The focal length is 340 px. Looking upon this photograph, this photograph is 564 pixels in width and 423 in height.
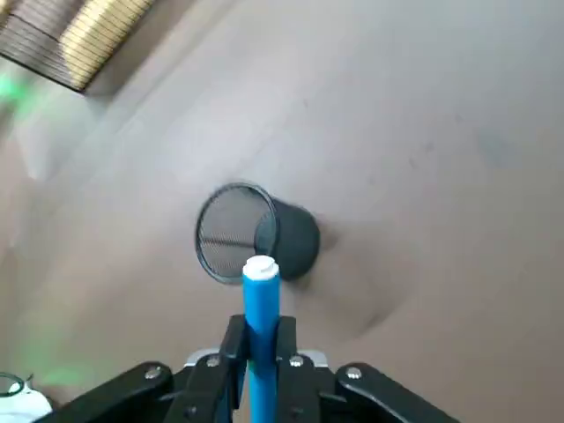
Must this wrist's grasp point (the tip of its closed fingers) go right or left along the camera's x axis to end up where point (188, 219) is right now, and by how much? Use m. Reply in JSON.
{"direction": "left", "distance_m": 0.119}

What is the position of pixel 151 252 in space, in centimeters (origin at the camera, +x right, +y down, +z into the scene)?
(-18.7, 5.6, 48.1)

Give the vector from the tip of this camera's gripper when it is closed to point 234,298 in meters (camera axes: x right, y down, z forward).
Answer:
(-0.048, 0.045, 0.244)

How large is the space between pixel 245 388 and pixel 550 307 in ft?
0.968

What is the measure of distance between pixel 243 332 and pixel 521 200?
0.262 meters

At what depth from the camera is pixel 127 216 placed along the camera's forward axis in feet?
1.701

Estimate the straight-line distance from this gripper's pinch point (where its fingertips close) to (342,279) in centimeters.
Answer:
19.7

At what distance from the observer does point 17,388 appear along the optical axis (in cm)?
55.9

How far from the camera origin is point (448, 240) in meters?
0.300

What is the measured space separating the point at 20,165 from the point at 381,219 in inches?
30.07

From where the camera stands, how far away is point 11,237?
682 mm

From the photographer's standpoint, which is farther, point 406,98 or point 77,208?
point 77,208

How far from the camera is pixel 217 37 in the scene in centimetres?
48.8

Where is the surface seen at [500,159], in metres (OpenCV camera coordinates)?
(0.186, -0.046, 0.291)

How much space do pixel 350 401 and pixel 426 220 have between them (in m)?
0.247

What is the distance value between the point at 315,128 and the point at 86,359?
0.477 meters

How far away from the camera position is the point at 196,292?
0.429 meters

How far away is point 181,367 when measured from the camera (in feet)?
1.383

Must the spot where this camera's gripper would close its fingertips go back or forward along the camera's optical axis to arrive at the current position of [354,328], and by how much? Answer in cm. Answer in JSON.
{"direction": "forward", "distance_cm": 17.1}

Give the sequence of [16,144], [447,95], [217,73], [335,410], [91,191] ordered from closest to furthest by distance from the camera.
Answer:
[335,410] < [447,95] < [217,73] < [91,191] < [16,144]

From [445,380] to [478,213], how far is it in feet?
0.471

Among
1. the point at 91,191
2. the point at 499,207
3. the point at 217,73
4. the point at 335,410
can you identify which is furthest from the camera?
the point at 91,191

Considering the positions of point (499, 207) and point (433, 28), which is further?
point (433, 28)

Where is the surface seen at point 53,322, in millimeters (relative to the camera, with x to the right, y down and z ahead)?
(-386, 183, 568)

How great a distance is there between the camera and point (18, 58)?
0.568 meters

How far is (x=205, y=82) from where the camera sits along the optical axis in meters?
0.484

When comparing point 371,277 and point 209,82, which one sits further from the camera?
point 209,82
